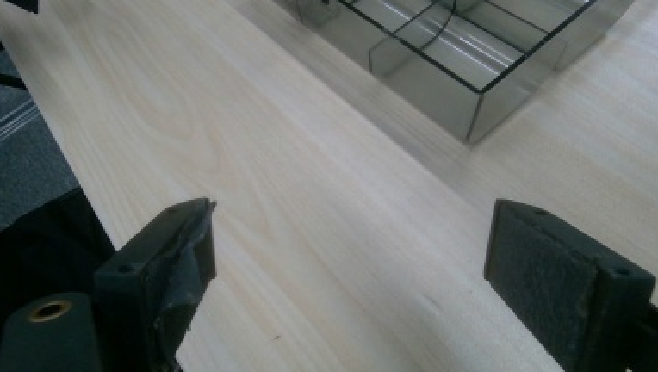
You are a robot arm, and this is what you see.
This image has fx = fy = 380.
Operator: What is the distance between the camera and the box located at (467,45), in millimetres? Answer in JSON.
Robot: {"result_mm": 203}
Operator: When you look at this photo, can you tell me which of the two, the point at (291,61) or the point at (319,143), is positioned farther away from the camera that took it? Answer in JSON.
Robot: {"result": "point at (291,61)"}
Operator: Say the depth of the point at (400,152). In millimetres, please. Answer in JSON.
Robot: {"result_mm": 183}
Operator: Please give distance of the point at (405,236) from the box located at (467,45). In millimetres, please. Answer in JSON.
Robot: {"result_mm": 112}
Operator: Please report the distance between the lens and the point at (242,178). In millimetres, please. Answer in JSON.
Robot: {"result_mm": 188}
Operator: Tell me how far into the scene the point at (9,102) sits, measured from the camera. In millimetres, please. Answer in JSON.
Robot: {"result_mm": 1163}
Operator: Quick sanity check: the point at (581,183) more than 270 millimetres out from the camera? Answer in JSON.
Robot: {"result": false}
Operator: the depth at the point at (405,236), in millimetres? Answer in JSON.
Robot: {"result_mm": 164}
